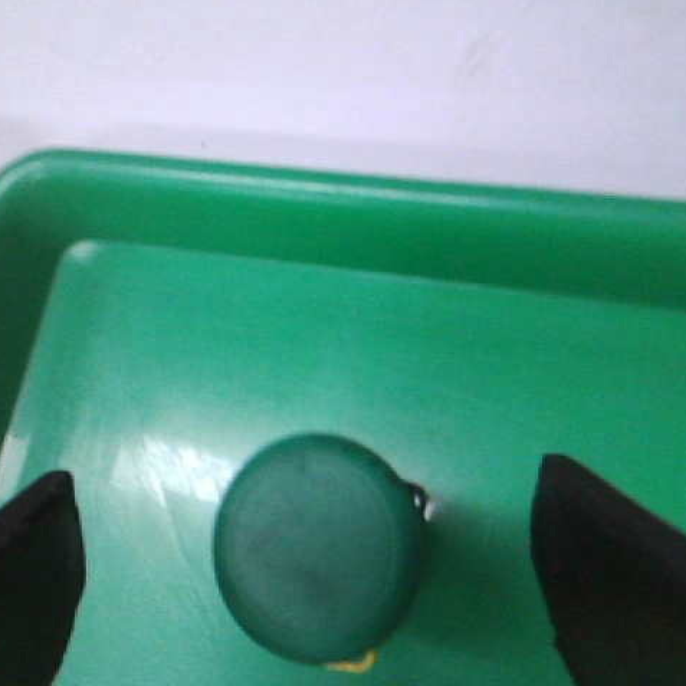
Along the gripper's pointing direction, the green tray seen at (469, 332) lies ahead of the fingertips by 10 centimetres.
The vertical component of the green button's offset from the gripper axis, in the wrist image, is 1 centimetre down.
Taken left-right from the claw, the green tray is located 5 centimetres to the right.
The approach-axis offset between the TCP and the green button is 1 centimetre.
